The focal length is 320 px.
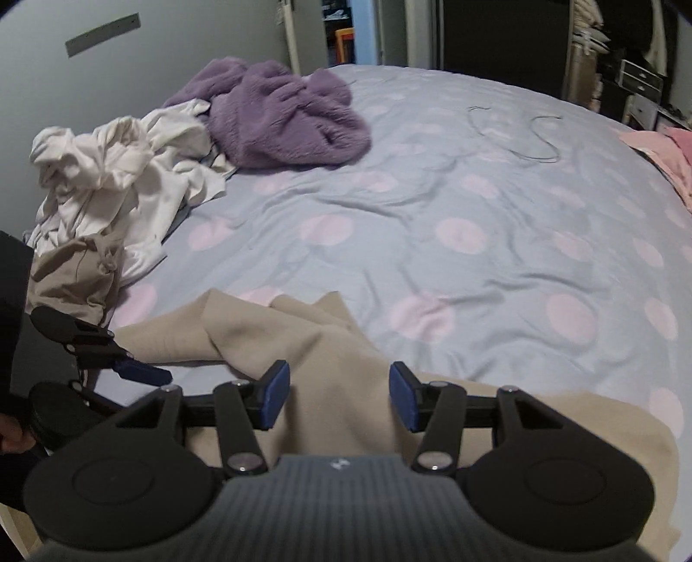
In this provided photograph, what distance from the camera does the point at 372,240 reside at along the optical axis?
15.97 inches

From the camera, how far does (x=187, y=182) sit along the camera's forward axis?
0.468 meters

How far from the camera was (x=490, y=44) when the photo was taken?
5.040 feet

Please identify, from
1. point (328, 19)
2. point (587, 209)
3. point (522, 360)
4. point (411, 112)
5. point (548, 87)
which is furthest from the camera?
point (328, 19)

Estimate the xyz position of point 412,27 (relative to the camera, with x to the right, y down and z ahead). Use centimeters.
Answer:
(51.6, -188.5, 167.9)

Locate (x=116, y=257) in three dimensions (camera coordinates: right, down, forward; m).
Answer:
(-0.301, -0.048, 0.359)

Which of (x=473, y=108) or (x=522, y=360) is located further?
(x=473, y=108)

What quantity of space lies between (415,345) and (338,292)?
0.102 metres

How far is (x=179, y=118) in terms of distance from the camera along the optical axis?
0.467 metres

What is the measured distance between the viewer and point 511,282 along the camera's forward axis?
34.5 centimetres

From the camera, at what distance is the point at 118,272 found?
0.364 m

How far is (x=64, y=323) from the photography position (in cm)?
18.3

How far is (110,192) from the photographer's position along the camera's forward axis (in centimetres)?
37.7

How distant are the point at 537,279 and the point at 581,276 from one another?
7.7 cm

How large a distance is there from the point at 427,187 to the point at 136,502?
51.5 cm

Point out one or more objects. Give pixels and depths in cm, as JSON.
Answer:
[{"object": "purple fleece", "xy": [285, 116], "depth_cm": 51.2}]

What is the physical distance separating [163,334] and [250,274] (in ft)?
0.422

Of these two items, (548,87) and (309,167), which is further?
(548,87)
